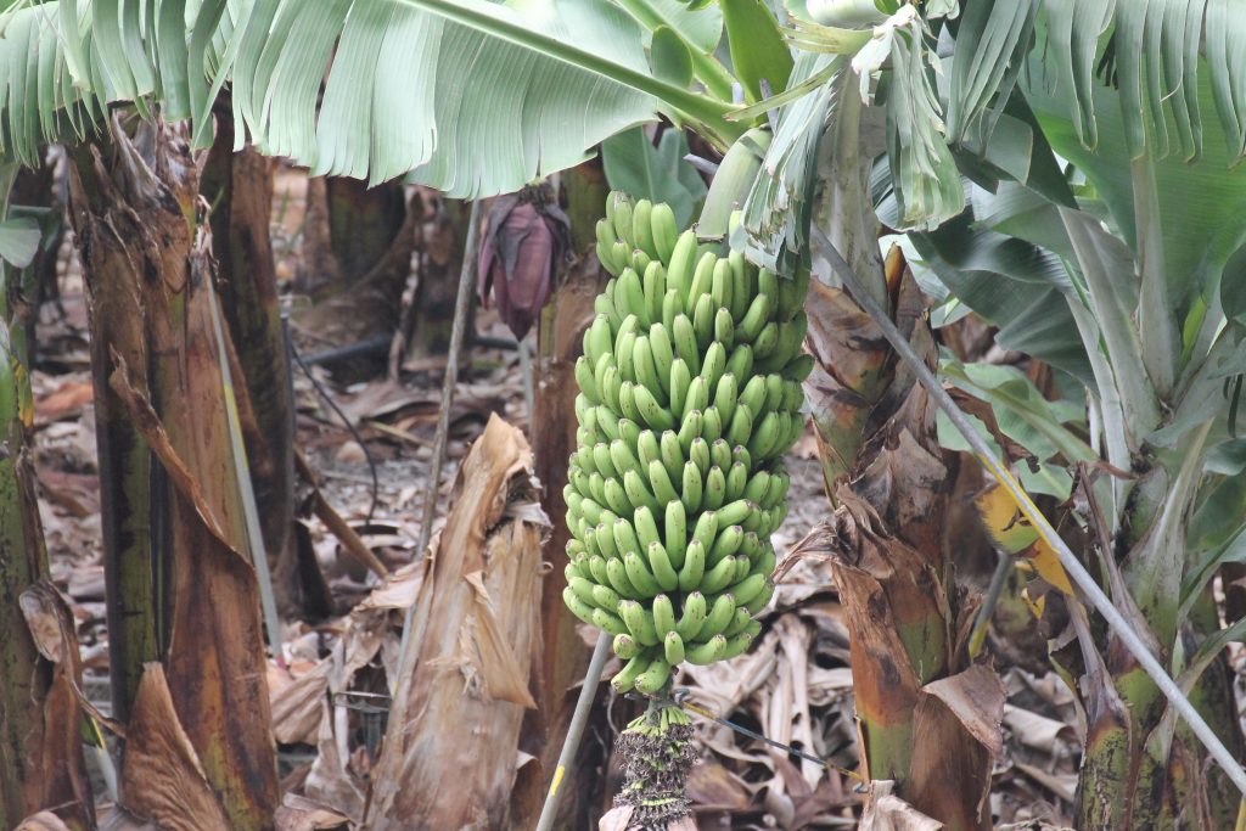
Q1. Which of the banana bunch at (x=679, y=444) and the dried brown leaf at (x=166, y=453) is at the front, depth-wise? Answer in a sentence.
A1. That's the banana bunch.

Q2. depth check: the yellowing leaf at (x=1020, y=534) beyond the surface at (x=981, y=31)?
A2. yes

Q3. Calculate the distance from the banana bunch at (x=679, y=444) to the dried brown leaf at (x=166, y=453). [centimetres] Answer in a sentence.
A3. They're about 145 cm apart.

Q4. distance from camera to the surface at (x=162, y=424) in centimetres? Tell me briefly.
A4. 400 cm.

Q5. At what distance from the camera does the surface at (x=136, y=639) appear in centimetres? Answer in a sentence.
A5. The depth is 412 cm.

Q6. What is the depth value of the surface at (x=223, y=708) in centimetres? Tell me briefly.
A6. Around 409 cm.

